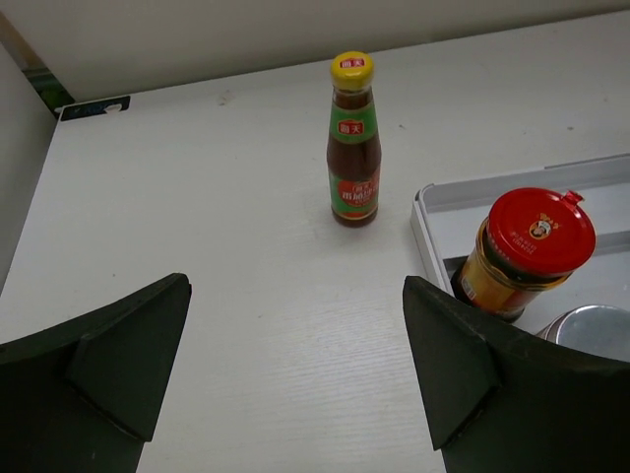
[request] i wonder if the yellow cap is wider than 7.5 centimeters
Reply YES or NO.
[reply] NO
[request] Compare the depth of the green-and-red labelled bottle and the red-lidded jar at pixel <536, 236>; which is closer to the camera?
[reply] the red-lidded jar
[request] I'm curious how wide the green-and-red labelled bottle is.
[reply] 4.3 centimeters
